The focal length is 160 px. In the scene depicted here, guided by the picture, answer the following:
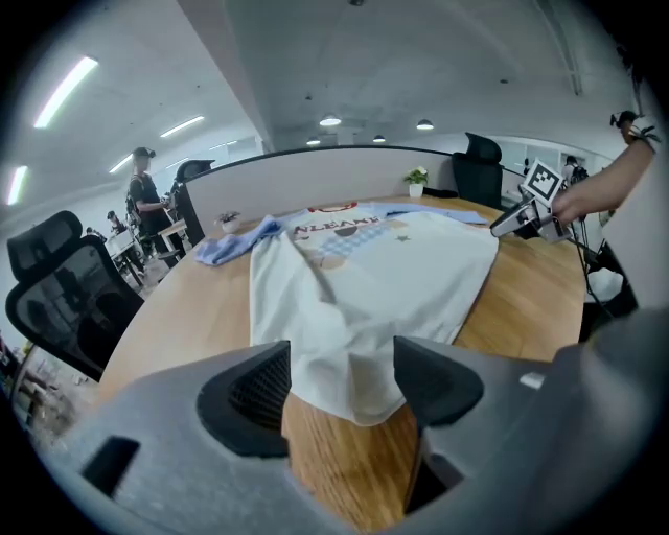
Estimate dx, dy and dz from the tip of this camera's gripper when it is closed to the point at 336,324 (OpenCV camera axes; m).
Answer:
(-0.012, 0.006, 0.040)

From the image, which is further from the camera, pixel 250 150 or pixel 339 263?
pixel 250 150

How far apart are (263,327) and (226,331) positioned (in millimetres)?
49

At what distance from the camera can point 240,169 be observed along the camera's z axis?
513 mm

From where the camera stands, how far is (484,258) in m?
0.210

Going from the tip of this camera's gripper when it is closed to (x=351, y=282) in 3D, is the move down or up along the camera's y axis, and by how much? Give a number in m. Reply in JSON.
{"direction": "up", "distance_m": 0.029}

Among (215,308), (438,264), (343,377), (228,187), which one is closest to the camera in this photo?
(343,377)

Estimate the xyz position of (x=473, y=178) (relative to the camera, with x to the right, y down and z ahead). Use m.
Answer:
(0.799, -0.519, 0.716)

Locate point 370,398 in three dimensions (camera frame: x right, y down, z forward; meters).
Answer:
(0.021, 0.097, 0.092)

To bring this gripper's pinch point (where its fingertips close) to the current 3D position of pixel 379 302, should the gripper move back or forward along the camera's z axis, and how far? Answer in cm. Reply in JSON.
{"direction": "forward", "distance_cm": 5.8}

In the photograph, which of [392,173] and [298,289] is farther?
[392,173]

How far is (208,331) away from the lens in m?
0.146

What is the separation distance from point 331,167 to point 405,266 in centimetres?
60.1

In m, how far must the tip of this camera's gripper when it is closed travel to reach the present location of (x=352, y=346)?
0.026

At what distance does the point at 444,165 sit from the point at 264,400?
1183 mm

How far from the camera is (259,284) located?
0.695ft

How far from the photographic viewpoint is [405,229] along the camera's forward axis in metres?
0.329

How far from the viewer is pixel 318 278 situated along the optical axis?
0.704ft

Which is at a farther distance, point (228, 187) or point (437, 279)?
point (228, 187)

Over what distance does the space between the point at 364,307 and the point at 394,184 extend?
0.786 metres

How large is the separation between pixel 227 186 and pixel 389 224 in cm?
63.8

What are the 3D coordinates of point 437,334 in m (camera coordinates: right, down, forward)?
(0.090, 0.066, 0.126)

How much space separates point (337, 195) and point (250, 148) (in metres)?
5.031

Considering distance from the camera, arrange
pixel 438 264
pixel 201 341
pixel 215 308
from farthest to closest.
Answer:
pixel 438 264, pixel 215 308, pixel 201 341

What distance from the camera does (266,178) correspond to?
1.848 ft

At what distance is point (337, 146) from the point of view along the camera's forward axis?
58.7 cm

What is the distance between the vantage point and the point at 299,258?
0.866 ft
